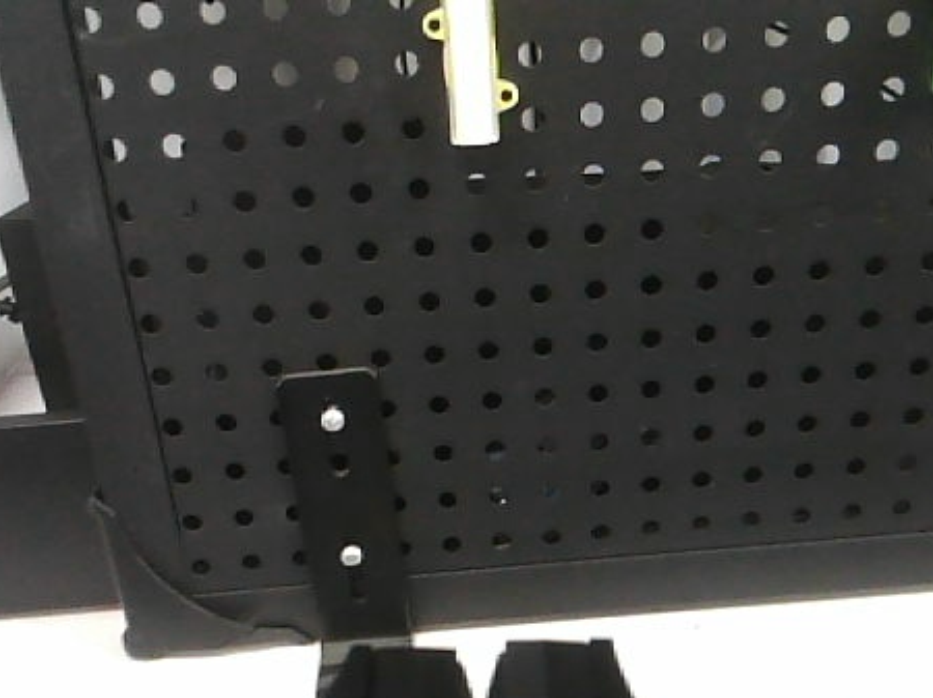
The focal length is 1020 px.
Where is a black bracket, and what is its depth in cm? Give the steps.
Pixel: (328, 409)
Edges: (299, 515), (395, 499)
Size in pixels = sqrt((395 - 299)^2 + (515 - 499)^2) = 97 px
Real size: about 3.0 cm
Distance = focal length * real size / size in pixels = 1020 * 3.0 / 97 = 31.5 cm
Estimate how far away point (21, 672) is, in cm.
34.3
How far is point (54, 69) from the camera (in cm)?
26.7
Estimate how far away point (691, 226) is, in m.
0.288
